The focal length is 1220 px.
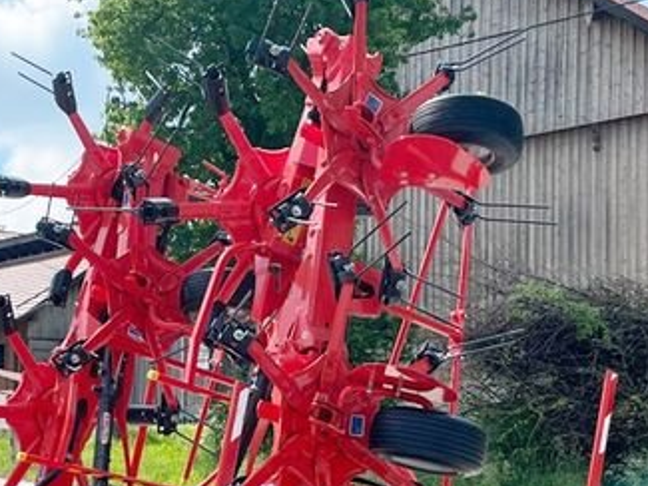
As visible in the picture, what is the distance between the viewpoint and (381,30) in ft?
68.1

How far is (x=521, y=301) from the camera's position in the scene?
17220 millimetres

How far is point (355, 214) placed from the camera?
5414 mm

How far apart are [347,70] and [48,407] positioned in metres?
2.35

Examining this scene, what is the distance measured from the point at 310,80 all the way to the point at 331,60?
0.36m

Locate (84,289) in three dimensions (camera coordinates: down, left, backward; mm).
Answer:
(241, 1236, -6278)

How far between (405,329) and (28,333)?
2892cm

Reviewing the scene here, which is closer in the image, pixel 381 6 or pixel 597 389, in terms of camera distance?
pixel 597 389

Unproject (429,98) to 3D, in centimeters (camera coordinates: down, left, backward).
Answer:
(-66, -49, -582)

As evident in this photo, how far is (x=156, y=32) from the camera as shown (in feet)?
68.5

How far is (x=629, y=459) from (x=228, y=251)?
11.9 meters

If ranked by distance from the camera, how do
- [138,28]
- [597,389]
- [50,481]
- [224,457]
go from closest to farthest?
1. [224,457]
2. [50,481]
3. [597,389]
4. [138,28]

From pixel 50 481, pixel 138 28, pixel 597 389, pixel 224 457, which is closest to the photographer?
pixel 224 457

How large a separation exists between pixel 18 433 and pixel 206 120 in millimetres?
14707

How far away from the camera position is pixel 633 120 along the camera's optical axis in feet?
72.0

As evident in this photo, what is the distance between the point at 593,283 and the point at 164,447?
8.53 m

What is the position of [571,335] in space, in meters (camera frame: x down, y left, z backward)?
(1.28, -3.38, -16.92)

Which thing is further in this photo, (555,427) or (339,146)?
(555,427)

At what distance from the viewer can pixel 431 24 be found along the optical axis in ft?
73.5

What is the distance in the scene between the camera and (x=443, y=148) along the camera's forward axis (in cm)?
522

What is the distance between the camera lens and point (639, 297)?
56.3 feet

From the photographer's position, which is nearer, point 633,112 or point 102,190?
point 102,190

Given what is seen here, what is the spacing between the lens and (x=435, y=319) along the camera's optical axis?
5869 mm
